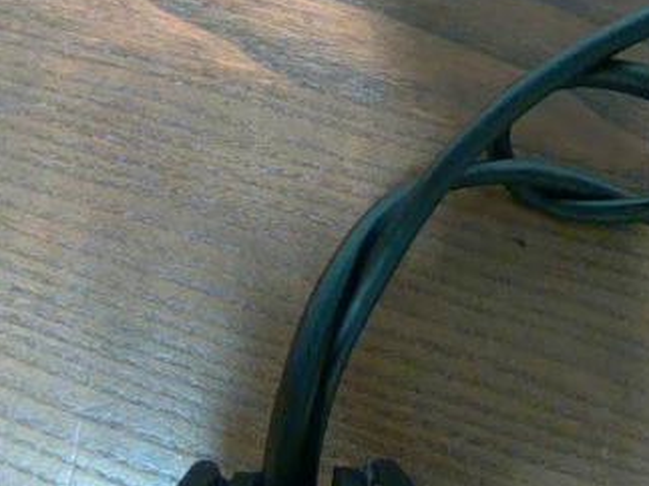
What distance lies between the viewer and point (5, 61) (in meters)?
0.136

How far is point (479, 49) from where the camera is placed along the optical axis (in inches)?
5.33

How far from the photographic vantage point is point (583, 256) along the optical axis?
0.419 feet

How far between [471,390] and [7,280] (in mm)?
94

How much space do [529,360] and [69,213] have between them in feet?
0.312

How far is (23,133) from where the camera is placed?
0.439 feet

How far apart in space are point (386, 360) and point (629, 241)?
52mm

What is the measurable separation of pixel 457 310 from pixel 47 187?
3.38 inches

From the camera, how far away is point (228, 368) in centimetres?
12.5

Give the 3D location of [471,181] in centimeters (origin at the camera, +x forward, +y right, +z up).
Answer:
(12.3, 2.7, 1.1)

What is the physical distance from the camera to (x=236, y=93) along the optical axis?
0.134 meters

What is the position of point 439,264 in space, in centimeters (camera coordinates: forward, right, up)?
(12.8, 2.2, -0.4)

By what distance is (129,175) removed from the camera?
0.132 metres

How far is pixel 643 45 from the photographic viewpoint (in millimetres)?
135

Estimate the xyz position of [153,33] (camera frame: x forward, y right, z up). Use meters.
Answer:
(0.137, -0.036, 0.044)

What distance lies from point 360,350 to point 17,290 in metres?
0.070

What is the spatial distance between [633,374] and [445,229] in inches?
1.75

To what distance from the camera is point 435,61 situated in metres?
0.135
